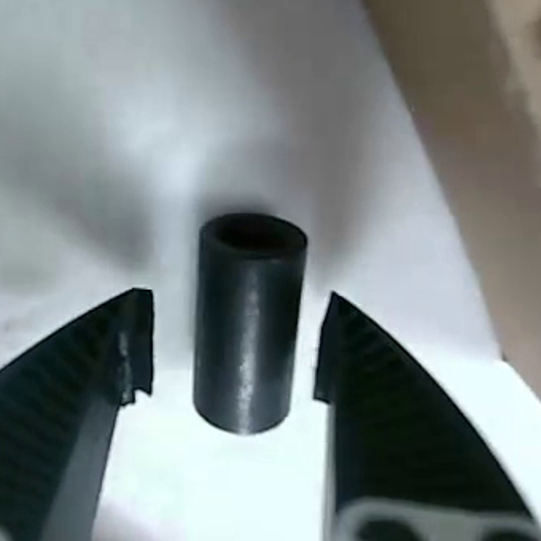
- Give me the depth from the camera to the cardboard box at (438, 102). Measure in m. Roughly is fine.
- around 0.09m
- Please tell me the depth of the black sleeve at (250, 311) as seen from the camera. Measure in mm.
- around 109mm
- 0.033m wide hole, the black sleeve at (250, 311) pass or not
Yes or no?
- yes
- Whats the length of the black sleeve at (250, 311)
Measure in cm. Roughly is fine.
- around 4cm
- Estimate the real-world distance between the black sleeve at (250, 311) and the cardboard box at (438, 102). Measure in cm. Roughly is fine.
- around 4cm
